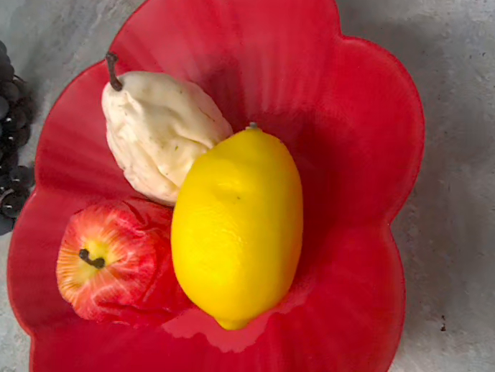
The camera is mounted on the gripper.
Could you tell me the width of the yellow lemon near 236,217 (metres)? around 0.061 m
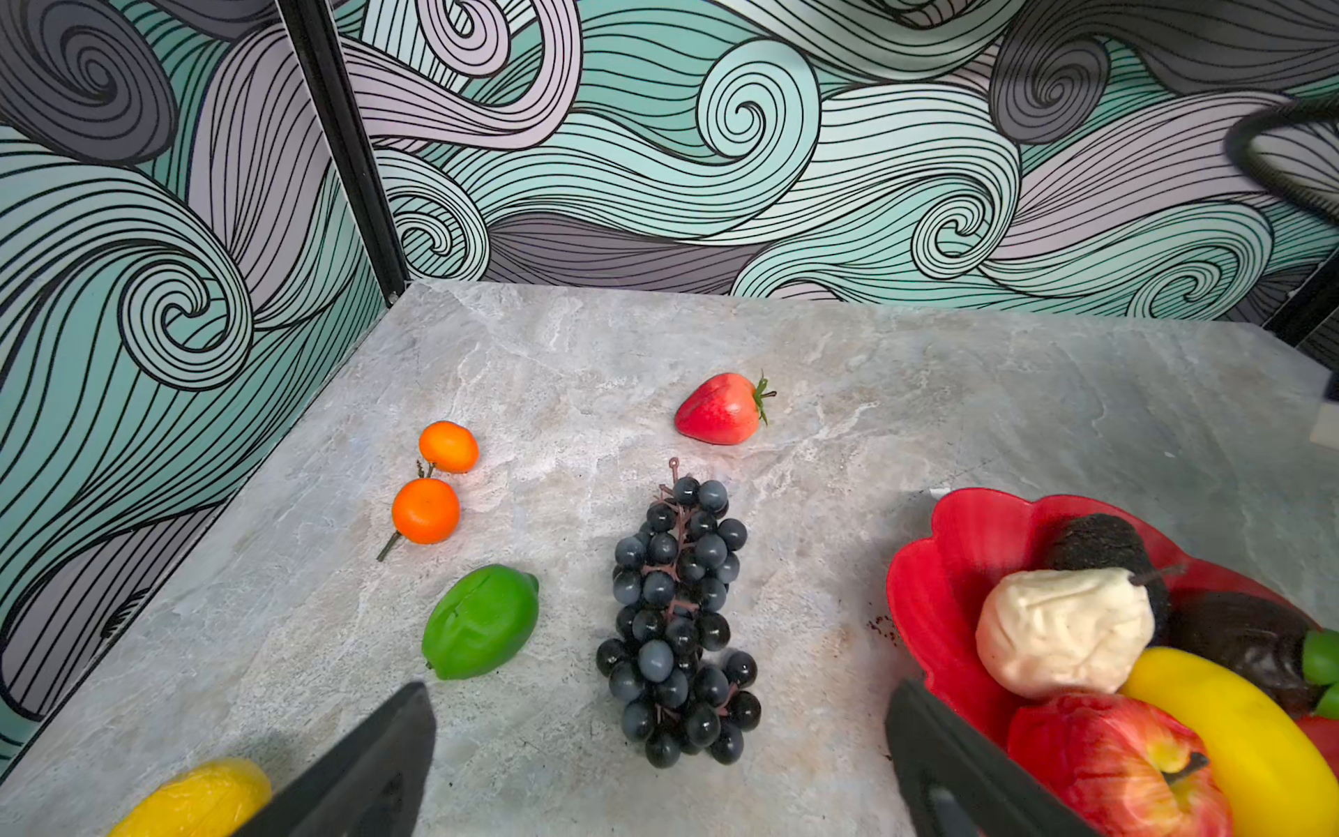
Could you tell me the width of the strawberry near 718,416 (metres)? around 0.070 m
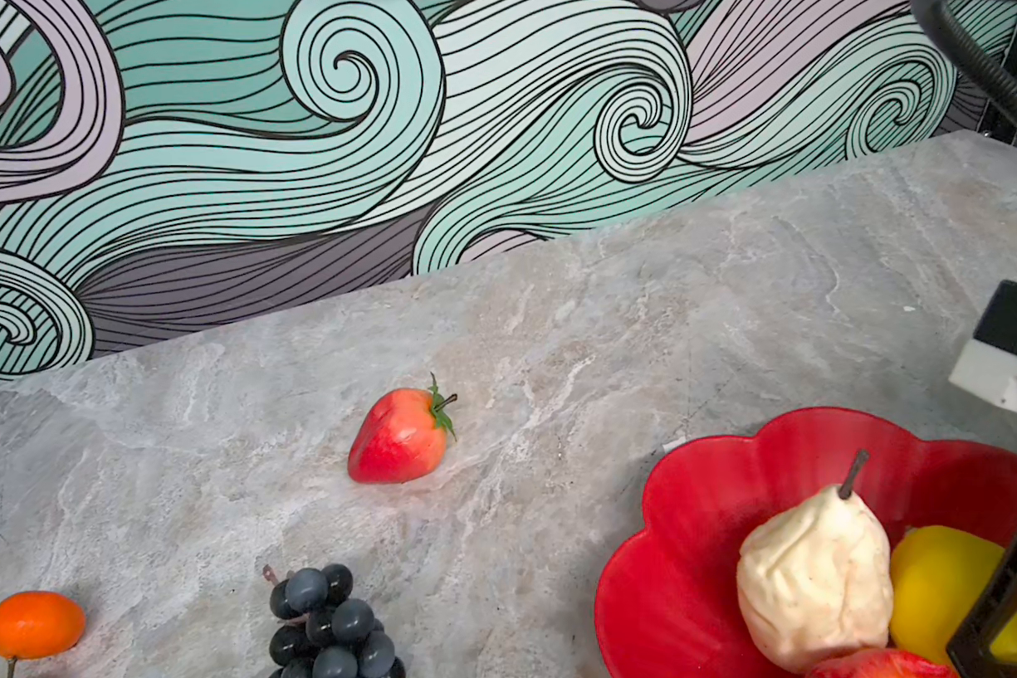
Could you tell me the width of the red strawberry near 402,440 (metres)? around 0.057 m
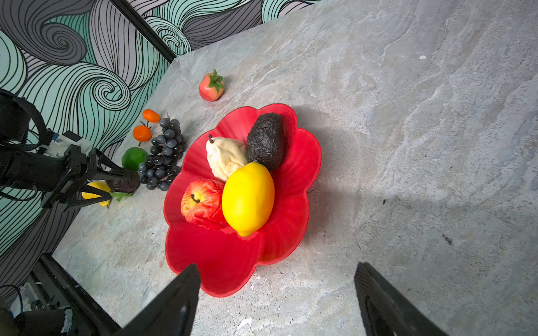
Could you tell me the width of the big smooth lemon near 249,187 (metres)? around 0.075 m
